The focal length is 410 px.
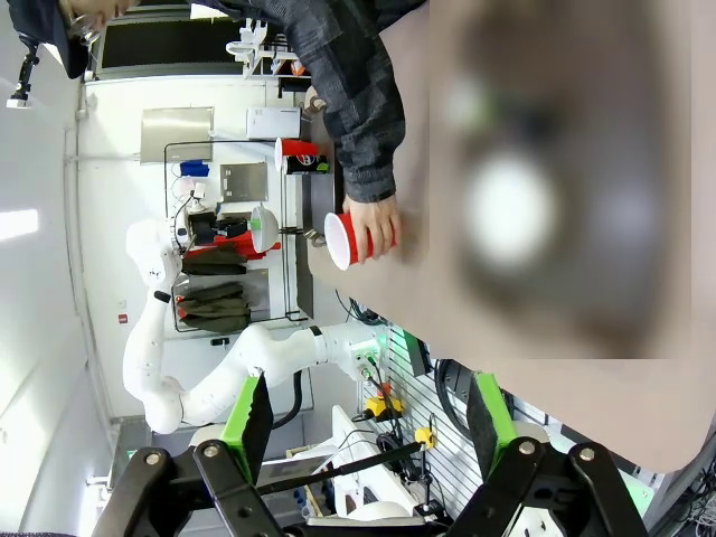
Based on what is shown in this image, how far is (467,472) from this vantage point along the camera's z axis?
83.6cm

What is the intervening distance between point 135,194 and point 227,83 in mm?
1619

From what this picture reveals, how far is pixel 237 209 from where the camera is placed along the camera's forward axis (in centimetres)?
438.3

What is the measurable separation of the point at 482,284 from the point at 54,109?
429.1cm

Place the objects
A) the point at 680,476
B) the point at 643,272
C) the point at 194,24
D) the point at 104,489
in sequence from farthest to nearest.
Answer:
the point at 194,24 > the point at 104,489 > the point at 680,476 > the point at 643,272

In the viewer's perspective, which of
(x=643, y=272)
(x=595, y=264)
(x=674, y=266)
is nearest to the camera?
(x=674, y=266)

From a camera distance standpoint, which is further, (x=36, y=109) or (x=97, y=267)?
(x=97, y=267)

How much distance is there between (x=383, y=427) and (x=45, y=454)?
10.094 feet

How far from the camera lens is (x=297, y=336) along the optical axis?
45.57 inches

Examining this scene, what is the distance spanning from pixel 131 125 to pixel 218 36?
1.459 metres

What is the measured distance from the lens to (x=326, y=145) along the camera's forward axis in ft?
3.377

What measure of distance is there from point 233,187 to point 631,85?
444.6cm

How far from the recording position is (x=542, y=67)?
0.388 metres

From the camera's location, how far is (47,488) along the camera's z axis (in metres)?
2.205

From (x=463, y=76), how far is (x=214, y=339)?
4695 mm

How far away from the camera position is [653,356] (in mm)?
308

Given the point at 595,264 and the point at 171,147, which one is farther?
the point at 171,147

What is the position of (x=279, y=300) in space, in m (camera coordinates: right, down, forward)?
(-1.003, 0.278, 4.749)

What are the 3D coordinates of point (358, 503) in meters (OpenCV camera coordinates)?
(-0.018, 0.824, 1.318)

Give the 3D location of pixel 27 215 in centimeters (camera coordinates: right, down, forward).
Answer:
(-284.3, -52.1, 256.5)

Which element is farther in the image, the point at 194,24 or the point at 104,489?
the point at 194,24

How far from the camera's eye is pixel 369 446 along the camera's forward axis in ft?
3.908

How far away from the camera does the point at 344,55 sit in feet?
1.624
